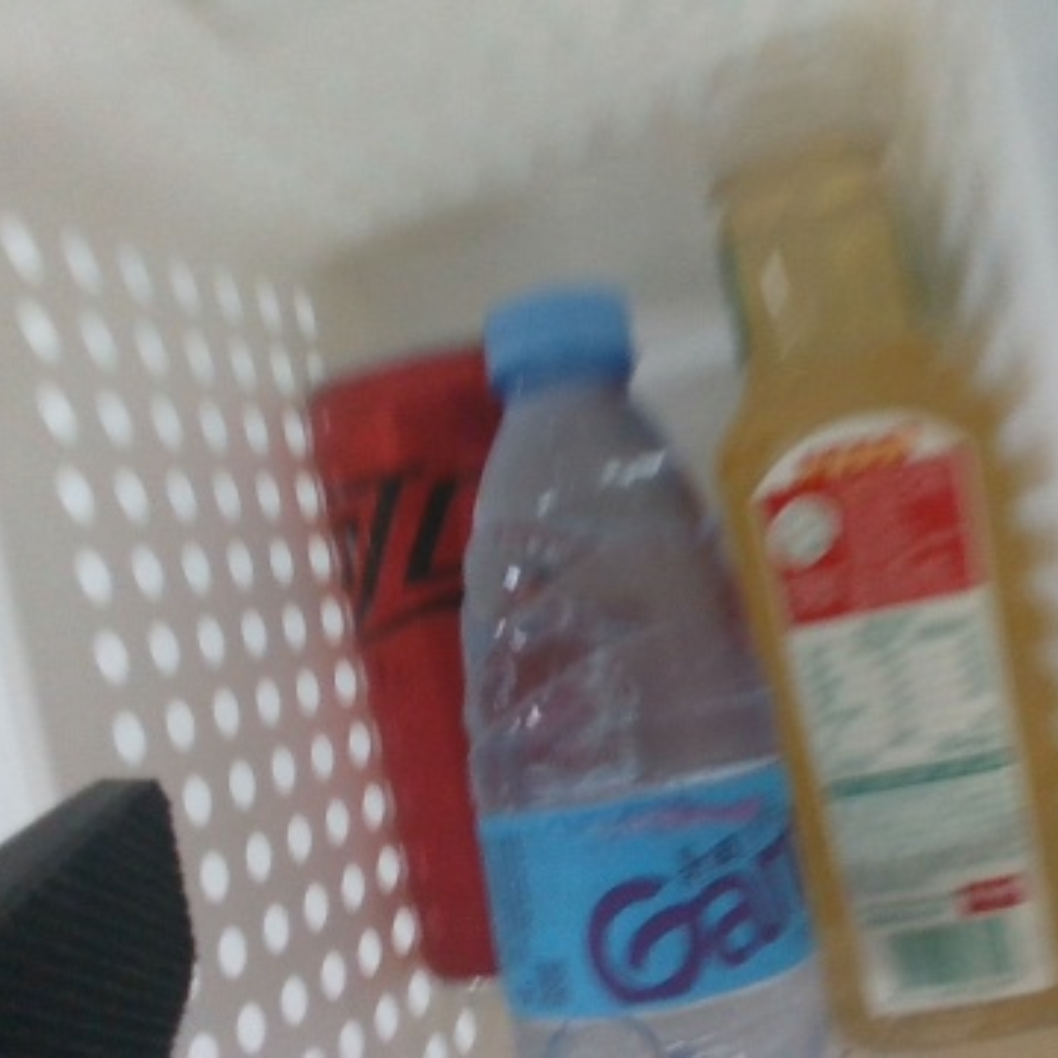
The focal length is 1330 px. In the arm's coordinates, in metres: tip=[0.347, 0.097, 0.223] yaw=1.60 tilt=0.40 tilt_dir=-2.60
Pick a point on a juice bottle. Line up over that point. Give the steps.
Juice bottle: pixel (894, 692)
Where the gripper would land: (821, 669)
Offset right in the image ≈ 0.014 m
Offset up in the image ≈ -0.004 m
Image right, in the arm's axes = (cos(yaw), sin(yaw)) = (cos(1.60), sin(1.60)) = (-0.029, 1.000)
Image up, in the arm's axes = (-sin(yaw), cos(yaw)) = (-1.000, -0.029)
Move = offset right · image right + offset up · image up = 0.014 · (-0.029, 1.000) + (-0.004) · (-1.000, -0.029) = (0.004, 0.014) m
Goal = tip + move = (0.347, 0.097) + (0.004, 0.014) = (0.351, 0.111) m
Length of the move = √(0.004² + 0.014²) = 0.015 m
Lined up before the move (within 0.02 m)? 0.015 < 0.02, so yes
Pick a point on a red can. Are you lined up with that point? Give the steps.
Red can: pixel (398, 559)
Where the gripper would land: (821, 669)
Offset right in the image ≈ -0.100 m
Offset up in the image ≈ 0.022 m
Image right, in the arm's axes = (cos(yaw), sin(yaw)) = (cos(1.60), sin(1.60)) = (-0.029, 1.000)
Image up, in the arm's axes = (-sin(yaw), cos(yaw)) = (-1.000, -0.029)
Move = offset right · image right + offset up · image up = -0.100 · (-0.029, 1.000) + 0.022 · (-1.000, -0.029) = (-0.019, -0.101) m
Goal = tip + move = (0.347, 0.097) + (-0.019, -0.101) = (0.328, -0.004) m
Length of the move = √((-0.019)² + (-0.101)²) = 0.103 m
Lined up (within 0.02 m)? 0.103 ≥ 0.02, so no
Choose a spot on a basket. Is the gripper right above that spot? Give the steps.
Basket: pixel (57, 383)
Where the gripper would land: (821, 669)
Offset right in the image ≈ -0.137 m
Offset up in the image ≈ 0.059 m
Image right, in the arm's axes = (cos(yaw), sin(yaw)) = (cos(1.60), sin(1.60)) = (-0.029, 1.000)
Image up, in the arm's axes = (-sin(yaw), cos(yaw)) = (-1.000, -0.029)
Move = offset right · image right + offset up · image up = -0.137 · (-0.029, 1.000) + 0.059 · (-1.000, -0.029) = (-0.055, -0.139) m
Goal = tip + move = (0.347, 0.097) + (-0.055, -0.139) = (0.292, -0.042) m
Length of the move = √((-0.055)² + (-0.139)²) = 0.149 m
Lined up (within 0.02 m)? 0.149 ≥ 0.02, so no
